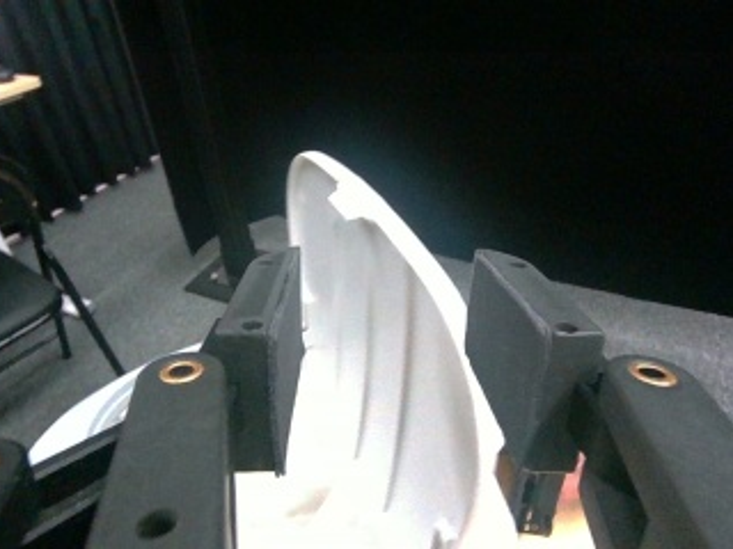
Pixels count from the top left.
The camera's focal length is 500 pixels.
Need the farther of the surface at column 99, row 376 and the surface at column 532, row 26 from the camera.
It's the surface at column 99, row 376.
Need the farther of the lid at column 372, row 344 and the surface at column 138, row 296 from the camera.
It's the surface at column 138, row 296.
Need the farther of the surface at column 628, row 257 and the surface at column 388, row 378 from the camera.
It's the surface at column 628, row 257.
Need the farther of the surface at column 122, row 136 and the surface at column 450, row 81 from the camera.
It's the surface at column 122, row 136.
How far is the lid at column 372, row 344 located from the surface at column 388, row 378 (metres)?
My estimate is 0.02 m.
